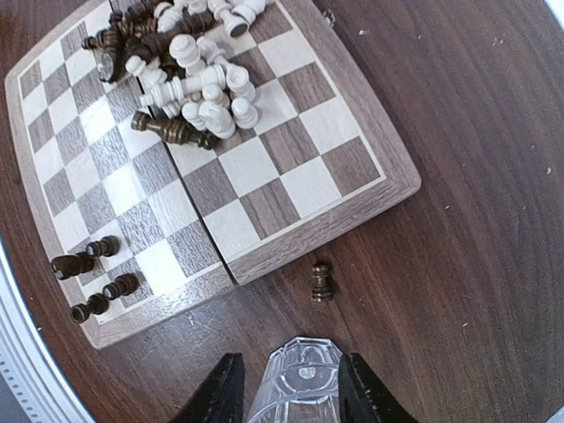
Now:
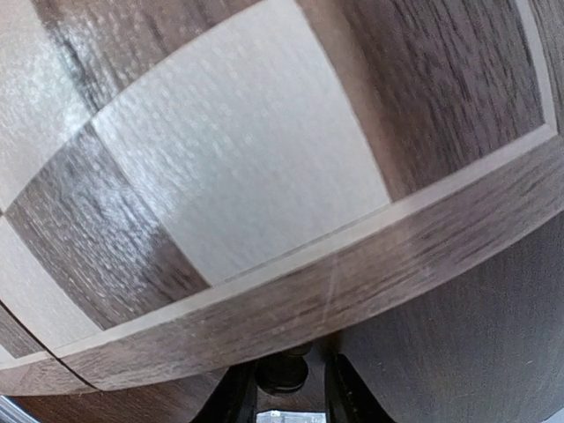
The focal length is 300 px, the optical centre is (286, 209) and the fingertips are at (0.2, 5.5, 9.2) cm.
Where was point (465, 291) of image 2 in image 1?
[391, 255]
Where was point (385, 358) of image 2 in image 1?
[362, 295]
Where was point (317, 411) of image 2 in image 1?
[328, 339]
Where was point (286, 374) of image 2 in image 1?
[320, 277]
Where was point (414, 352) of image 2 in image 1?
[377, 294]
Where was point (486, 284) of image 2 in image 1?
[401, 251]
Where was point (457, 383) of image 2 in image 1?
[412, 328]
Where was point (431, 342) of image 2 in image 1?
[384, 288]
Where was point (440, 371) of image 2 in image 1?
[396, 313]
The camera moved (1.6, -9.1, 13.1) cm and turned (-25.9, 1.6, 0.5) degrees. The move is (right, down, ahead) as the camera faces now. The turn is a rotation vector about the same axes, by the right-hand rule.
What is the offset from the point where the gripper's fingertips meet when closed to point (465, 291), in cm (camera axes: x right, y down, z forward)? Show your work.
Match in image 1: (391, 255)
Lens distortion: large, but it has little effect on this depth
Without the rotation = (391, 255) rotated by (25.9, -1.6, -0.5) degrees = (385, 116)
Disparity in y = 116 − 291 = -175 px
Pixels from centre = 116 − 209 = -93 px
Depth = (focal length × move down − pixels from centre × move ahead) / disparity = (300 × (-9.1) − (-93) × 13.1) / (-175) = (-2730 − (-1218.3)) / (-175) = -1511.7 / (-175) = 8.6 cm
Right of the camera ≈ 6.1 cm
Down from the camera ≈ 2.8 cm
From the fingertips = (right, down, depth) − fingertips = (6.1, 2.8, 8.6) − (0.2, 5.5, 9.2) = (5.9, -2.7, -0.6) cm
Between the fingers? no
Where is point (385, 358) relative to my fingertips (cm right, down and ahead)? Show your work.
Match in image 1: (362, 295)
Lens distortion: large, but it has little effect on this depth
Without the rotation = (362, 295) rotated by (25.9, -1.6, -0.5) degrees = (351, 156)
Disparity in y = 156 − 358 = -202 px
Pixels from centre = 156 − 209 = -53 px
Depth = (focal length × move down − pixels from centre × move ahead) / disparity = (300 × (-9.1) − (-53) × 13.1) / (-202) = (-2730 − (-694.3)) / (-202) = -2035.7 / (-202) = 10.1 cm
Right of the camera ≈ 3.8 cm
Down from the camera ≈ 5.7 cm
From the fingertips = (right, down, depth) − fingertips = (3.8, 5.7, 10.1) − (0.2, 5.5, 9.2) = (3.6, 0.2, 0.9) cm
Between the fingers? maybe
